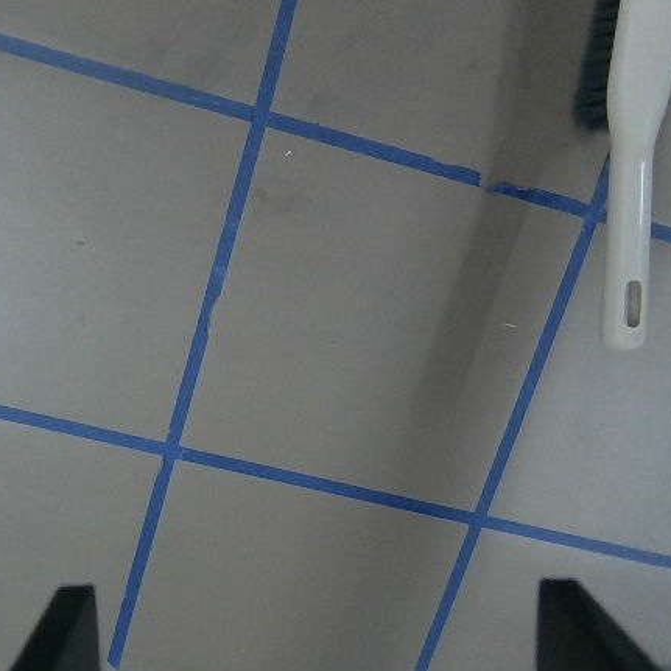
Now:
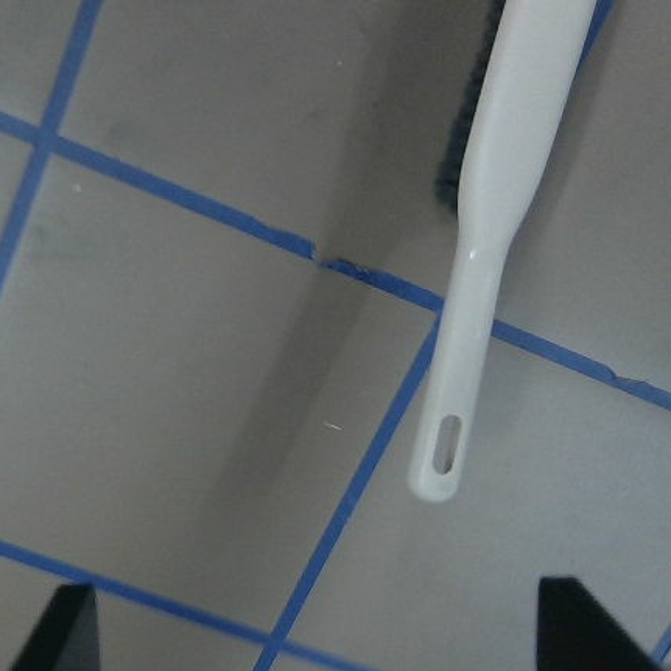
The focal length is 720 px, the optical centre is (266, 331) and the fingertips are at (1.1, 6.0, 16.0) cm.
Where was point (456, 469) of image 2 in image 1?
[642, 324]
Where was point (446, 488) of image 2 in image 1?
[637, 338]
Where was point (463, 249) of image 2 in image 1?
[618, 149]
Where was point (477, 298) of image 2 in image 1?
[636, 186]
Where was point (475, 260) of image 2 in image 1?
[631, 155]
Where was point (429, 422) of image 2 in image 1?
[615, 289]
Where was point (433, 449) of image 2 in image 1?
[623, 309]
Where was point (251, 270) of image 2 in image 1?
[431, 202]
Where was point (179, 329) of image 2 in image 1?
[377, 260]
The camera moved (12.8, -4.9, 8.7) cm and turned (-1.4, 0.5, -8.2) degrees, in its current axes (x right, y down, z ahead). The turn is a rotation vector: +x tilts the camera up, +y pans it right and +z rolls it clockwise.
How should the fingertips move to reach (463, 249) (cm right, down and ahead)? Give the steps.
Match in image 1: (618, 149)
Lens distortion: small
With the camera's turn undone = (618, 149) rotated by (1.4, -0.5, 8.2) degrees = (636, 183)
Disparity in x = 636 − 463 = 173 px
Pixels from centre = 636 − 266 = 370 px
Depth = (focal length × move right − pixels from centre × move ahead) ÷ disparity = (720 × 12.8 − 370 × 8.7) ÷ 173 = (9216 − 3219) ÷ 173 = 5997 ÷ 173 = 34.7 cm
Right of the camera = (x − centre x) × depth ÷ focal length = (463 − 266) × 34.7 ÷ 720 = 9.5 cm
Down from the camera = (y − centre y) × depth ÷ focal length = (249 − 331) × 34.7 ÷ 720 = -4.0 cm
From the fingertips = (right, down, depth) − fingertips = (9.5, -4.0, 34.7) − (1.1, 6.0, 16.0) = (8.4, -10.0, 18.7) cm
Is that point where the fingertips would close? no
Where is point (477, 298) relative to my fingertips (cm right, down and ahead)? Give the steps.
Match in image 1: (636, 186)
Lens distortion: small
With the camera's turn undone = (636, 186) rotated by (1.4, -0.5, 8.2) degrees = (648, 222)
Disparity in x = 648 − 477 = 171 px
Pixels from centre = 648 − 266 = 382 px
Depth = (focal length × move right − pixels from centre × move ahead) ÷ disparity = (720 × 12.8 − 382 × 8.7) ÷ 171 = (9216 − 3323.4) ÷ 171 = 5892.6 ÷ 171 = 34.5 cm
Right of the camera = (x − centre x) × depth ÷ focal length = (477 − 266) × 34.5 ÷ 720 = 10.1 cm
Down from the camera = (y − centre y) × depth ÷ focal length = (298 − 331) × 34.5 ÷ 720 = -1.6 cm
From the fingertips = (right, down, depth) − fingertips = (10.1, -1.6, 34.5) − (1.1, 6.0, 16.0) = (9.0, -7.6, 18.5) cm
Is that point where the fingertips would close? no
